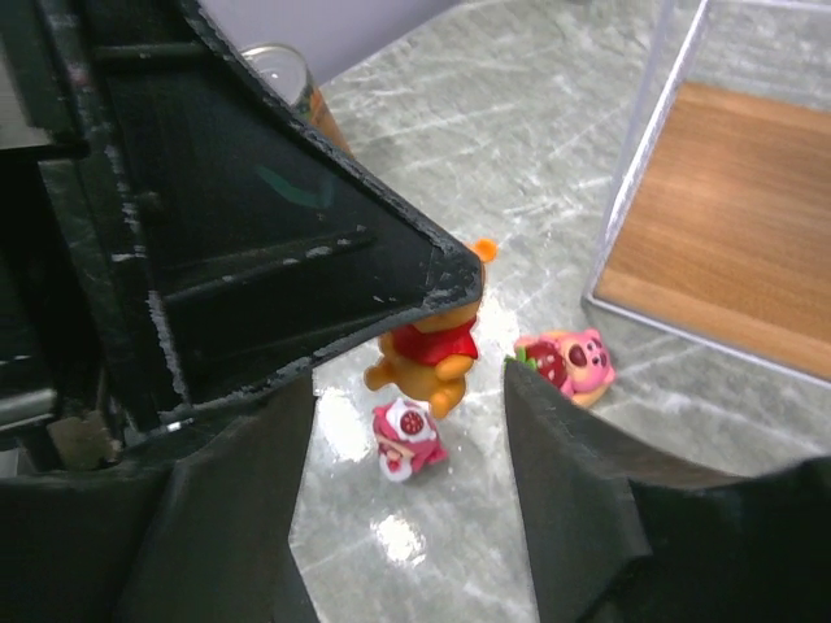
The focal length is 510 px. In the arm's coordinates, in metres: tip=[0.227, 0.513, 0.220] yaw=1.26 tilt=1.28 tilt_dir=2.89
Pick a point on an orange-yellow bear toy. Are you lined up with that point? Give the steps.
Orange-yellow bear toy: at (429, 356)
Where the gripper would land if lowered straight down: (406, 372)
Gap right in the image ≈ 0.008 m
Gap up in the image ≈ 0.002 m
Image right, in the arm's axes = (cos(yaw), sin(yaw)) = (cos(1.26), sin(1.26)) = (0.306, 0.952)
Image up, in the arm's axes = (-sin(yaw), cos(yaw)) = (-0.952, 0.306)
Move = gap right × image right + gap up × image up = 0.008 × (0.306, 0.952) + 0.002 × (-0.952, 0.306) = (0.001, 0.008) m
Goal = tip + move = (0.227, 0.513) + (0.001, 0.008) = (0.228, 0.521) m
Distance to move = √(0.001² + 0.008²) = 0.008 m
Lined up (within 0.02 m)? 0.008 < 0.02, so yes
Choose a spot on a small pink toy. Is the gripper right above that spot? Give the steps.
Small pink toy: at (405, 431)
Where the gripper would land if lowered straight down: (406, 372)
Gap right in the image ≈ -0.036 m
Gap up in the image ≈ 0.006 m (measured in the arm's xy plane; from this camera angle, the point appears below the landing spot)
Image right, in the arm's axes = (cos(yaw), sin(yaw)) = (cos(1.26), sin(1.26)) = (0.306, 0.952)
Image up, in the arm's axes = (-sin(yaw), cos(yaw)) = (-0.952, 0.306)
Move = gap right × image right + gap up × image up = -0.036 × (0.306, 0.952) + 0.006 × (-0.952, 0.306) = (-0.017, -0.032) m
Goal = tip + move = (0.227, 0.513) + (-0.017, -0.032) = (0.210, 0.481) m
Distance to move = √((-0.017)² + (-0.032)²) = 0.036 m
Lined up (within 0.02 m)? 0.036 ≥ 0.02, so no
